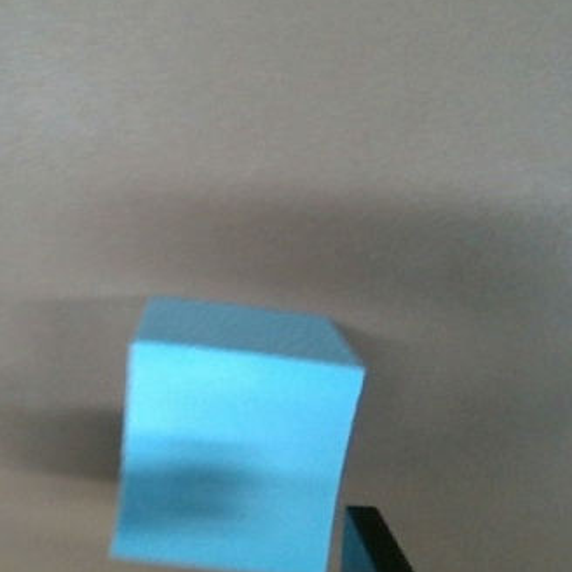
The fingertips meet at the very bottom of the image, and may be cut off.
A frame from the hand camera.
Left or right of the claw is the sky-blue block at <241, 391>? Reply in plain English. Horizontally, the sky-blue block at <241, 391> is offset from the gripper to the right.
